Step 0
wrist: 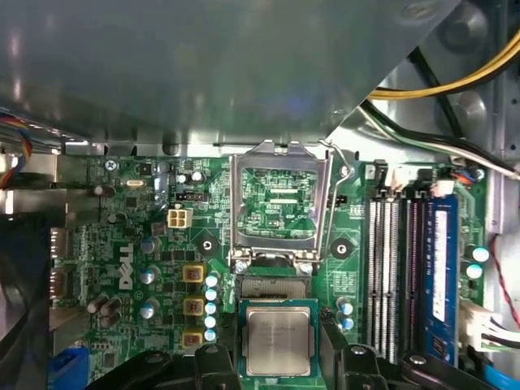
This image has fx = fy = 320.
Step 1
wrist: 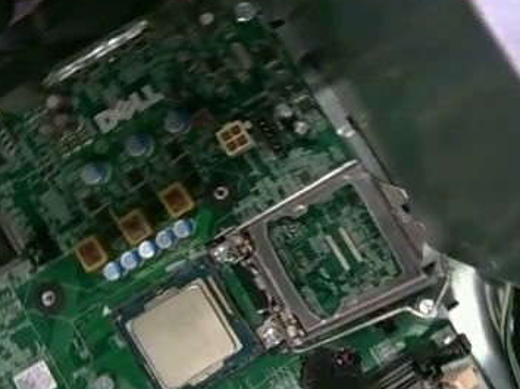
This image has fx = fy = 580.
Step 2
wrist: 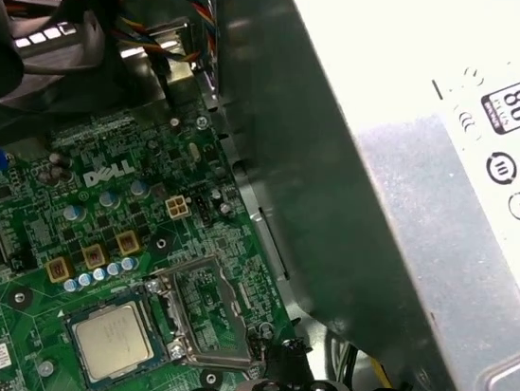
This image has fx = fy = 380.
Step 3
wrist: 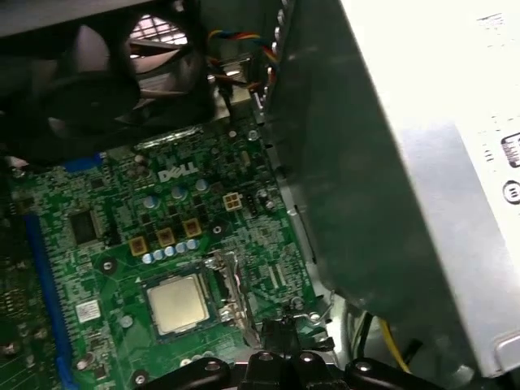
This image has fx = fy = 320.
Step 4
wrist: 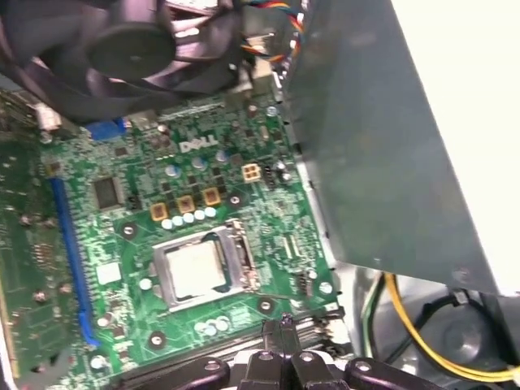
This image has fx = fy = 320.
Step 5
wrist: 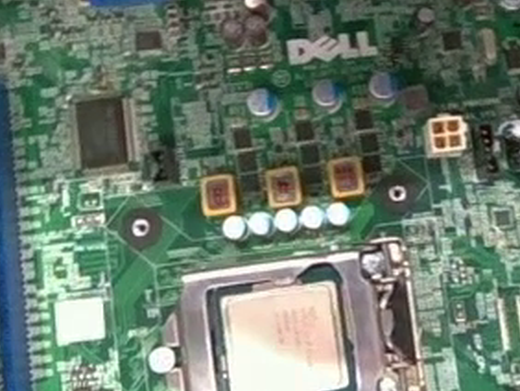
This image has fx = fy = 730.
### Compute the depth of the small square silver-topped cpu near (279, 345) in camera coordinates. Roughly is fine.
Roughly 8 in

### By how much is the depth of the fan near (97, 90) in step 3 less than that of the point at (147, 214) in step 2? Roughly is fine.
3 in

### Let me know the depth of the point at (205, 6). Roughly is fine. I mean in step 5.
Roughly 9 in

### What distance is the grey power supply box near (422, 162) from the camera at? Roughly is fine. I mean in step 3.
Roughly 3 in

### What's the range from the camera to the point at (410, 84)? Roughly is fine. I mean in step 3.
Roughly 3 in

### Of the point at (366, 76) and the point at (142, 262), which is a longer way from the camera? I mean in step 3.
The point at (142, 262)

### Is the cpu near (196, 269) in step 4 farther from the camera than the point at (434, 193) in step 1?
Yes

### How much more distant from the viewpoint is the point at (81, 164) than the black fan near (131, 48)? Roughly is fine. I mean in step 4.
Roughly 4 in

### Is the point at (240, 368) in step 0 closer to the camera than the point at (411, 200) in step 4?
No

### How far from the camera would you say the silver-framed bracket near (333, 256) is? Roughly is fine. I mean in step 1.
Roughly 9 in

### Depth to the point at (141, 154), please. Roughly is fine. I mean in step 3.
Roughly 9 in

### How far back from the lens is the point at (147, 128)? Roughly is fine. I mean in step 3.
Roughly 7 in

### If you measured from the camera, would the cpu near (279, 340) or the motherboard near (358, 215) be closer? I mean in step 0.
The cpu

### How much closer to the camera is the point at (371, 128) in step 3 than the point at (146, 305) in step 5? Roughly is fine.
5 in

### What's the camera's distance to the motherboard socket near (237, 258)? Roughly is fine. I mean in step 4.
Roughly 8 in

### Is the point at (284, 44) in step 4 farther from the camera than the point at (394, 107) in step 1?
Yes

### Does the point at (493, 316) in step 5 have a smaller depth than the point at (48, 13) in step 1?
No

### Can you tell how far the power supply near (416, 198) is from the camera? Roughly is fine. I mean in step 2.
Roughly 3 in

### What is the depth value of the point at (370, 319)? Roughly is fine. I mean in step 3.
Roughly 8 in

